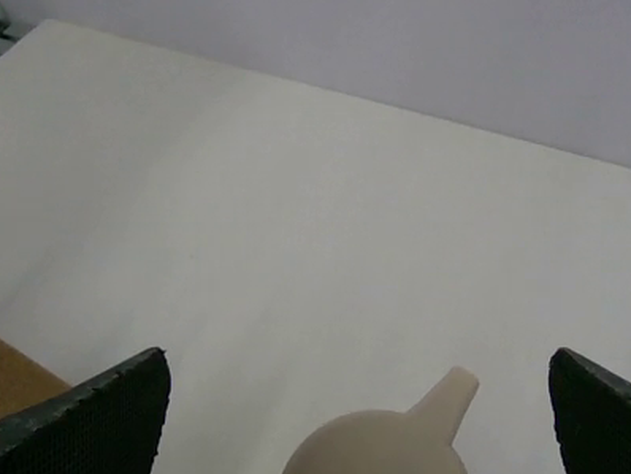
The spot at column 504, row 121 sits 19.5 inches from the camera.
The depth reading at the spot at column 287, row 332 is 16.5 inches.
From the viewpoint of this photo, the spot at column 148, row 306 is 17.7 inches away.
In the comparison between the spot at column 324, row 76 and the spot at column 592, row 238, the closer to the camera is the spot at column 592, row 238.
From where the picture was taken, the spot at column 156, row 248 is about 19.0 inches away.
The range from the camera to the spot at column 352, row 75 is 21.4 inches.
